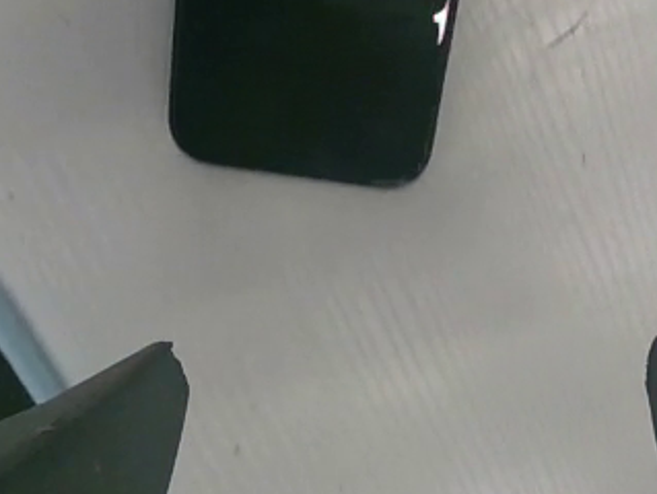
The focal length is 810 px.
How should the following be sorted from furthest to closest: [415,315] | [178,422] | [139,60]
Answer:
[415,315] → [139,60] → [178,422]

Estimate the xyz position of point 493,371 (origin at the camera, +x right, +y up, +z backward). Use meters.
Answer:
(0.052, -0.039, -0.248)

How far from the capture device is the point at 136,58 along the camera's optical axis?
22.0 centimetres

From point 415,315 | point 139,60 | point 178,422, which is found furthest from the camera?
point 415,315

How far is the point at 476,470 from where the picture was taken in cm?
26.0

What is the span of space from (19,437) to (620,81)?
180 mm

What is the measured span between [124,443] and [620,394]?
17.8 centimetres

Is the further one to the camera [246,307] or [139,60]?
[246,307]

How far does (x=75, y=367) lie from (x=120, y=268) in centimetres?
3.6

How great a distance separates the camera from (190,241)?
0.774 feet

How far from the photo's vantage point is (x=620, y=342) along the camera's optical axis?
0.244 metres

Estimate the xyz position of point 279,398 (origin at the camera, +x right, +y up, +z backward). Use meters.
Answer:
(-0.015, -0.047, -0.252)

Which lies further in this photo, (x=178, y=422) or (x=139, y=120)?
(x=139, y=120)

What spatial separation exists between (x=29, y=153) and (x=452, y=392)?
0.141m

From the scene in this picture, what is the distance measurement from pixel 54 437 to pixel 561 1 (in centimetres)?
17.1

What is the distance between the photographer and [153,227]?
235 millimetres

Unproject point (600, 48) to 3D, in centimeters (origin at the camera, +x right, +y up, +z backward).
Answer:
(7.5, 5.5, -21.5)

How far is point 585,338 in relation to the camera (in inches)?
9.60

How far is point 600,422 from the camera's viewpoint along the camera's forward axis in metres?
0.253

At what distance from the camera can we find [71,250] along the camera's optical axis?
0.780 ft

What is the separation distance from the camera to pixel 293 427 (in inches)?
10.06

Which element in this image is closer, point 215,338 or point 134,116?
point 134,116

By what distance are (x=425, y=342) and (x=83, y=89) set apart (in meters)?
0.120
